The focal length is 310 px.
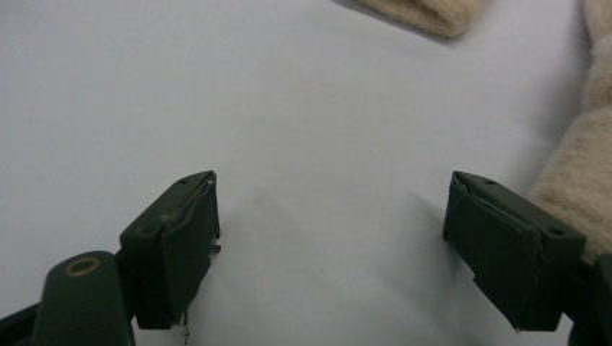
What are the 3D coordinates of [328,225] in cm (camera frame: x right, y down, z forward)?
(0.8, 1.8, 10.6)

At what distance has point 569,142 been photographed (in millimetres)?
111

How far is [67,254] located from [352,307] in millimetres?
94

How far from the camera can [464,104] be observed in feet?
0.43

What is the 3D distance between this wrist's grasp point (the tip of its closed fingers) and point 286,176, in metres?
0.02

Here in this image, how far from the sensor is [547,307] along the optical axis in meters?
0.06

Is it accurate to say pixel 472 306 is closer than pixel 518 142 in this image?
Yes

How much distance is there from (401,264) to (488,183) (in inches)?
1.44

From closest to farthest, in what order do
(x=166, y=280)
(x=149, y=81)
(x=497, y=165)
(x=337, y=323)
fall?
(x=166, y=280), (x=337, y=323), (x=497, y=165), (x=149, y=81)

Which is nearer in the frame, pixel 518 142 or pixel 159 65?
pixel 518 142

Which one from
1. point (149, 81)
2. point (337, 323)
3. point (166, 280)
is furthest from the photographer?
point (149, 81)

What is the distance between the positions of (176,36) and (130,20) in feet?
0.10

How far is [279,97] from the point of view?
134mm

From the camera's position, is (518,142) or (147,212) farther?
(518,142)

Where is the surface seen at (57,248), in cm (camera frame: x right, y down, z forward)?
(-8.2, 2.5, 10.3)

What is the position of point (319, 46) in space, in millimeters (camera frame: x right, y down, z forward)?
(7, -60, 149)

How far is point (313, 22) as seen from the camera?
15.9cm

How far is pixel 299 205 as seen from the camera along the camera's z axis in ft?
0.36

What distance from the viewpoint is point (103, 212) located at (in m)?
0.11

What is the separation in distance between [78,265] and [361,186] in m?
0.09

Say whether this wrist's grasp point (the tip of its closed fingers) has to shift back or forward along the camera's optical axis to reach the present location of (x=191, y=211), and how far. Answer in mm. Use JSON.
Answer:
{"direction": "back", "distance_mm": 41}

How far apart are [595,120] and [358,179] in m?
0.09

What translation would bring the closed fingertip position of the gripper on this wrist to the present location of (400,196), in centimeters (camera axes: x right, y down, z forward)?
(2.5, 0.2, -0.1)

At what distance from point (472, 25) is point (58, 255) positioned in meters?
0.20

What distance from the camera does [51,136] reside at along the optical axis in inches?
4.91

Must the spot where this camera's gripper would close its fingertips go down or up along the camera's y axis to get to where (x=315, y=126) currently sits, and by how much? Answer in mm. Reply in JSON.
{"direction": "up", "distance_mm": 25}

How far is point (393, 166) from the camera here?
11.8 cm
